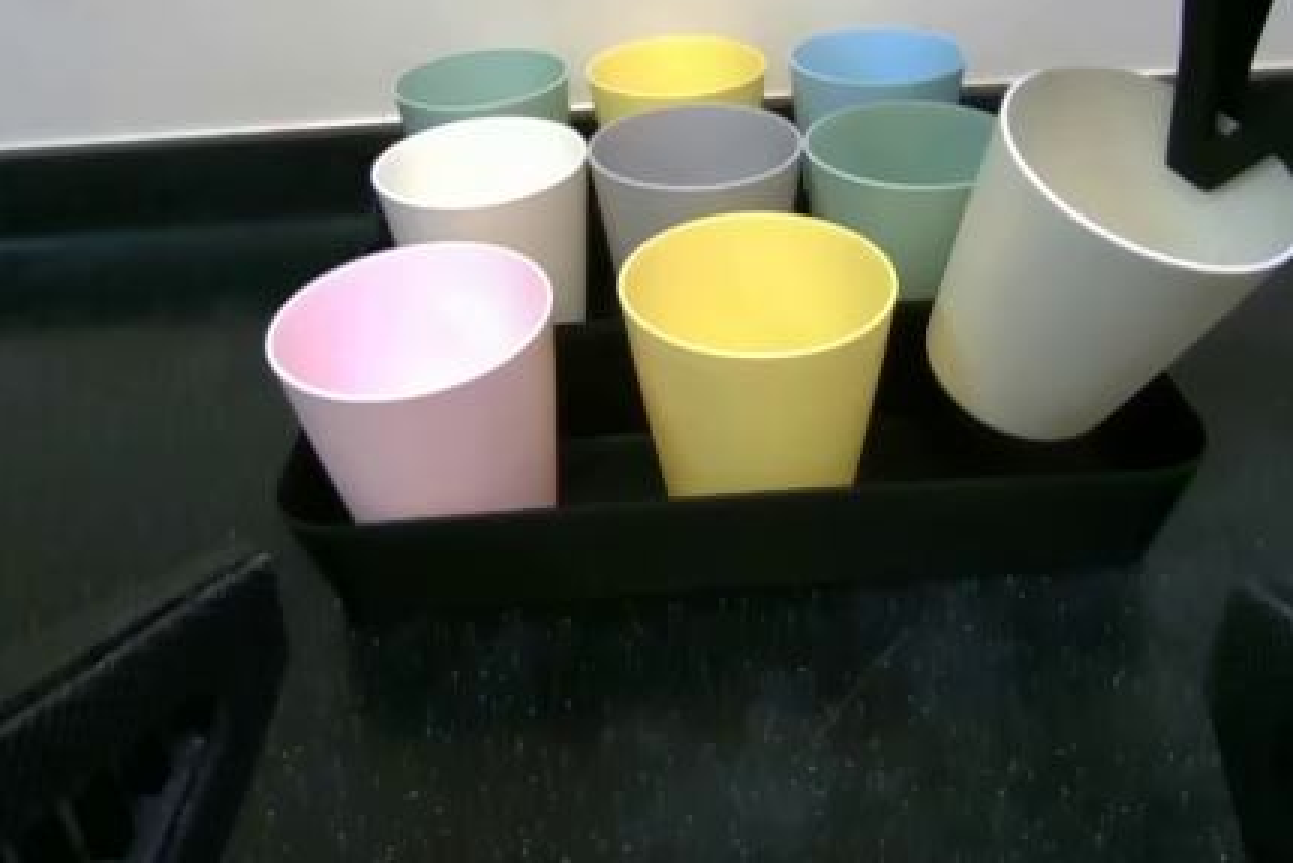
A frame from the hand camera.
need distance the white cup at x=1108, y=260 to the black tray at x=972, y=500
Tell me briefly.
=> Just about 73 millimeters.
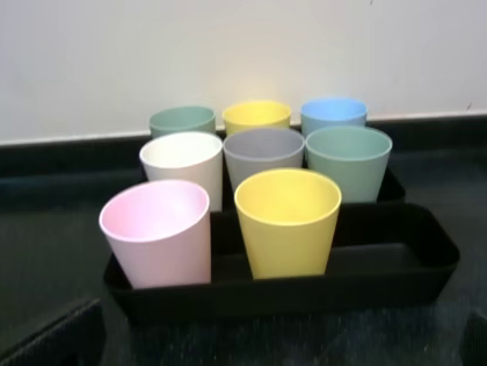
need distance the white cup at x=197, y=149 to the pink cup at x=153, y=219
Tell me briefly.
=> Just about 116 millimeters.
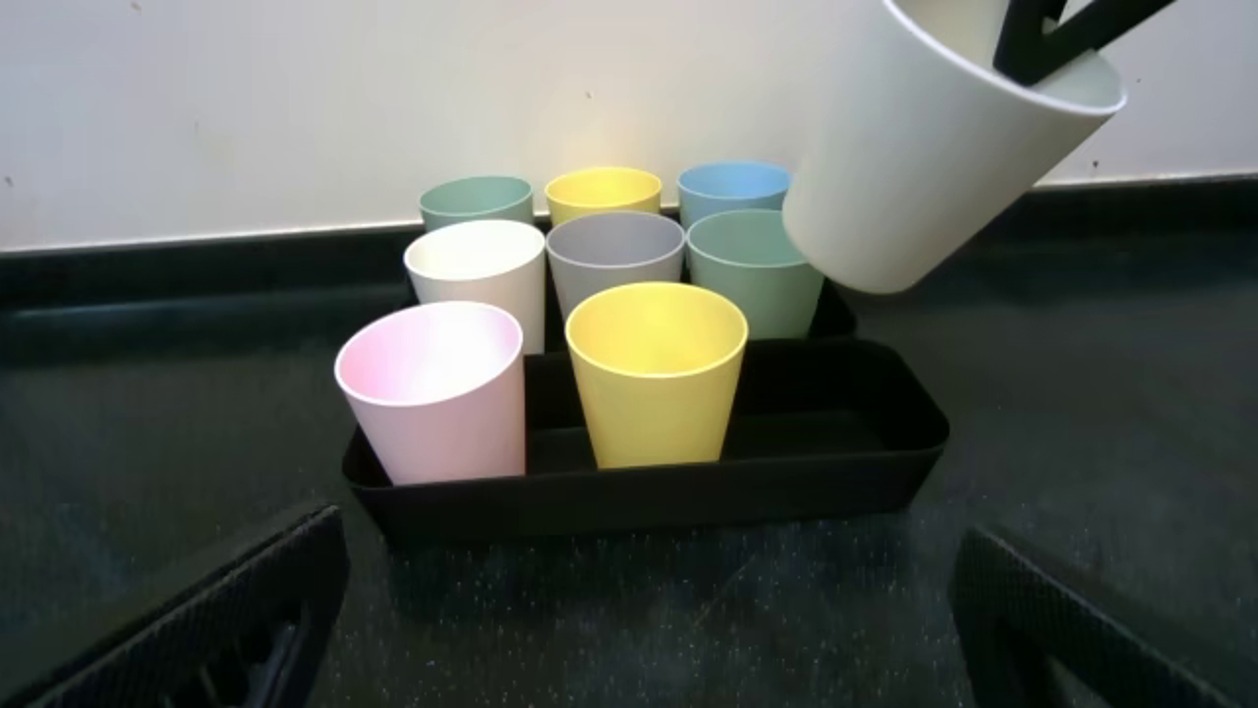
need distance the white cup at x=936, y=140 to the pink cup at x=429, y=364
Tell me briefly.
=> Just about 219 millimeters.
